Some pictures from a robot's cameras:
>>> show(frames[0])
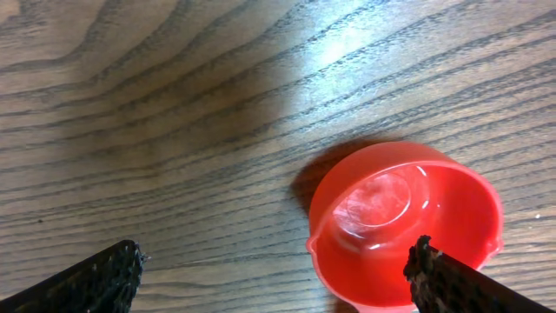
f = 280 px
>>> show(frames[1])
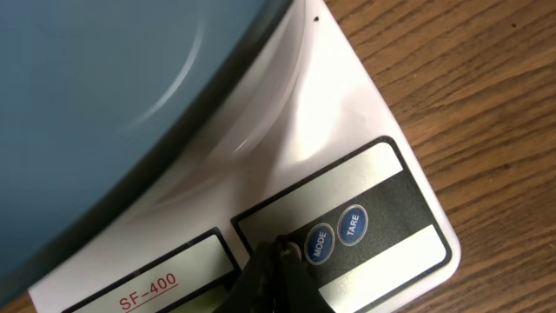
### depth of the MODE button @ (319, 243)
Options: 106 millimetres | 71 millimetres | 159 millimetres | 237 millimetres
106 millimetres

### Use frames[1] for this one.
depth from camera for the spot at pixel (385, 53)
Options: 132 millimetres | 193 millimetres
132 millimetres

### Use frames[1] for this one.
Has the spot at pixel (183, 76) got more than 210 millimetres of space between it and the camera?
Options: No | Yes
No

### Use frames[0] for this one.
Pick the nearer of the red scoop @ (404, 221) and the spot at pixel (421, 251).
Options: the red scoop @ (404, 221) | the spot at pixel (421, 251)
the spot at pixel (421, 251)

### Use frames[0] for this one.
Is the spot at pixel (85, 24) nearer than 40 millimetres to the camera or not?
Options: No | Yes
No

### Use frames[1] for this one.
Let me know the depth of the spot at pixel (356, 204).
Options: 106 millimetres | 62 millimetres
106 millimetres

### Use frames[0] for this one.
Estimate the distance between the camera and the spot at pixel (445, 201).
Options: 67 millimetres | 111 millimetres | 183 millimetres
111 millimetres

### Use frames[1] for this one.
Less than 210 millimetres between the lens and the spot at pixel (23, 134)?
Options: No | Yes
Yes

